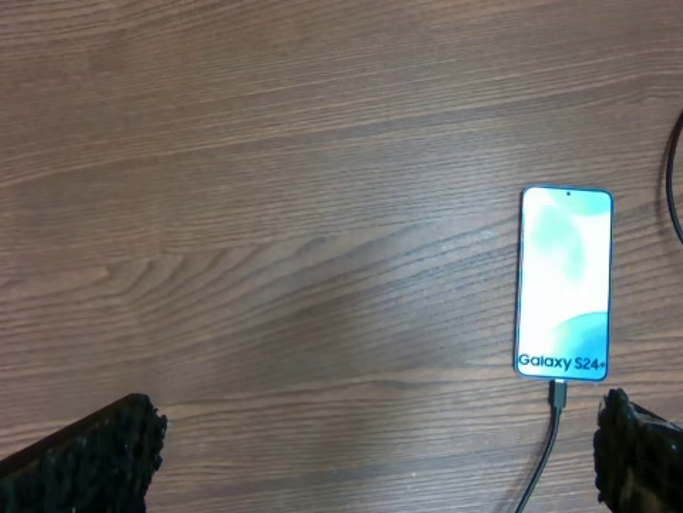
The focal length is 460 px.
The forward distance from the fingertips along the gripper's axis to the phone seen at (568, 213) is 11.5 in.
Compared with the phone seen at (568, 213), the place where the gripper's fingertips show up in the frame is lower.
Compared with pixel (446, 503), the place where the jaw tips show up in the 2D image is higher.
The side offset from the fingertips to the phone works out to 6.1 in to the right.
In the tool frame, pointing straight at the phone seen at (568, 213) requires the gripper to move down.
